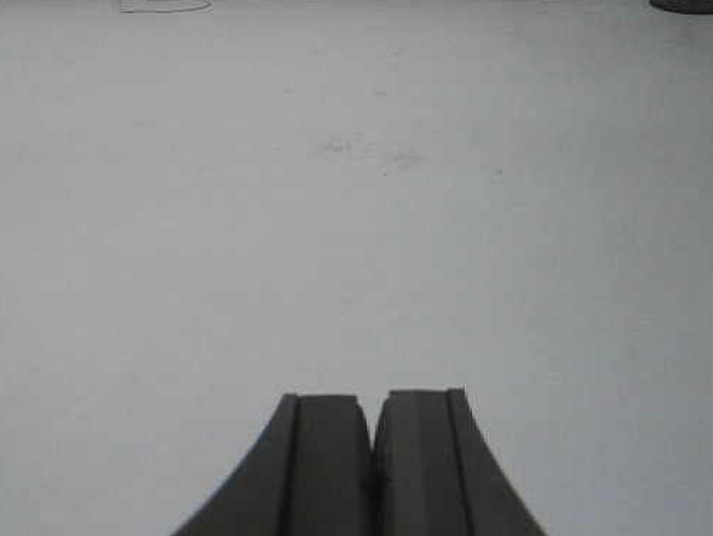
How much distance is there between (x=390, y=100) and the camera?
2468 mm

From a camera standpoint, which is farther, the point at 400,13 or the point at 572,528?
the point at 400,13

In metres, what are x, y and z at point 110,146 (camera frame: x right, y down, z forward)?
(-0.770, -0.379, 2.236)

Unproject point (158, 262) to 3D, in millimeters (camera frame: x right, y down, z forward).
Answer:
(-469, -13, 1685)

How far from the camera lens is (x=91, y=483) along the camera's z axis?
116.4 cm

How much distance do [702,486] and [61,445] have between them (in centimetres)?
105.0

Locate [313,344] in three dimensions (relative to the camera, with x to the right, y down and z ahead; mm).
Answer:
(-86, 154, 1415)

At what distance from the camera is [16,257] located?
172.6 centimetres

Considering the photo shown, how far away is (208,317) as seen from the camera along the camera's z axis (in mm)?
1501

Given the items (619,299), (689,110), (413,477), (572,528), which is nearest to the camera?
(413,477)

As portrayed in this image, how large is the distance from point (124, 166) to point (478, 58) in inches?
56.58

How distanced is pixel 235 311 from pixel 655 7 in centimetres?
271.1

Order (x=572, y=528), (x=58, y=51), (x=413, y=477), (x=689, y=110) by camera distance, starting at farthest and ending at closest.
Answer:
(x=58, y=51), (x=689, y=110), (x=572, y=528), (x=413, y=477)

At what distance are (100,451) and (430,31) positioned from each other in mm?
2445

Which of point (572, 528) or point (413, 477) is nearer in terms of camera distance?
point (413, 477)

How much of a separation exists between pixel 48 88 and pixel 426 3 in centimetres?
179.5

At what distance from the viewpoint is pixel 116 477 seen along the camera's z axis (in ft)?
3.837

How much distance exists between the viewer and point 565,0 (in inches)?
133.63

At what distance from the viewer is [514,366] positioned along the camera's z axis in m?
1.339

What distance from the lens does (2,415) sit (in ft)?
4.260

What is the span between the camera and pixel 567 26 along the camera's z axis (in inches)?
120.87

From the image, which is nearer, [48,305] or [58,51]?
[48,305]

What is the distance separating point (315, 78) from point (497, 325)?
155.7 cm
